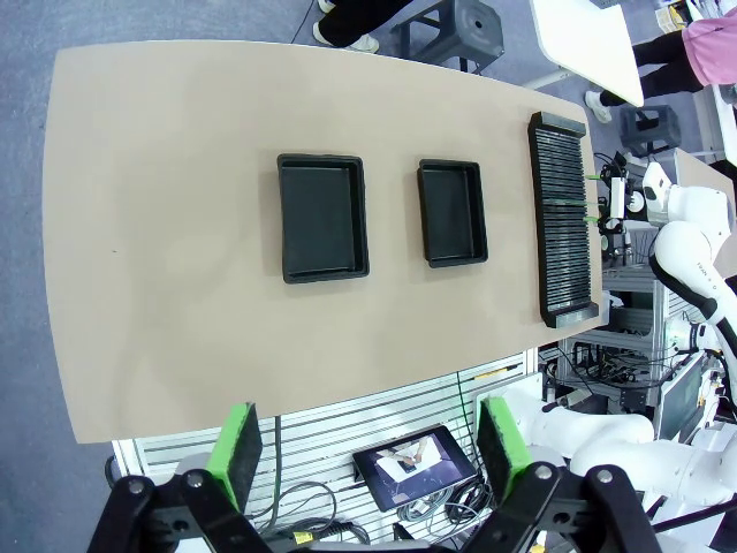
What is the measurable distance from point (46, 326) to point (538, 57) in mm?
2784

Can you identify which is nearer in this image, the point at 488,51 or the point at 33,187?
the point at 33,187

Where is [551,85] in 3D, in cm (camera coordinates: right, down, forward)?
(113.0, -121.3, 219.9)

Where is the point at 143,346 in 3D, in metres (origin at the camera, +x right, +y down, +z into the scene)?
(-0.321, 0.092, 0.526)

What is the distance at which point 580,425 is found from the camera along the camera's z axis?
0.810 metres

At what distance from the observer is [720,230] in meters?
0.556

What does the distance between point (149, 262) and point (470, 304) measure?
0.573 metres

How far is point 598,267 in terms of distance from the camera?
98.4 cm

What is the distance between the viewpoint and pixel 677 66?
5.682ft

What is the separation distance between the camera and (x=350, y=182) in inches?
25.79

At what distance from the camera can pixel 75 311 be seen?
18.80 inches

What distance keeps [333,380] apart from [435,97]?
55.1 centimetres

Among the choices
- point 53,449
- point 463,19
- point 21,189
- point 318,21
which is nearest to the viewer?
point 21,189

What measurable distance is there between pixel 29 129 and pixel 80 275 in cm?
109.2

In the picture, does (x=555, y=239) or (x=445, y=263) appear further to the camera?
(x=555, y=239)

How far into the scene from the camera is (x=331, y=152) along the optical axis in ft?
2.108

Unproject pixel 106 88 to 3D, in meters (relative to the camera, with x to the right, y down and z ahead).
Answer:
(-0.384, -0.284, 0.474)

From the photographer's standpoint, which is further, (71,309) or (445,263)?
(445,263)

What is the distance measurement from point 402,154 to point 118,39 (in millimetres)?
1268

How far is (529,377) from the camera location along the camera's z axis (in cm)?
105.9

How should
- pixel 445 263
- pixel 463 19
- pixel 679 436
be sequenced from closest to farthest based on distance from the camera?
1. pixel 445 263
2. pixel 463 19
3. pixel 679 436

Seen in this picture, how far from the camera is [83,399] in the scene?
0.483 meters

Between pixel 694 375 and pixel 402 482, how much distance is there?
74.54 inches
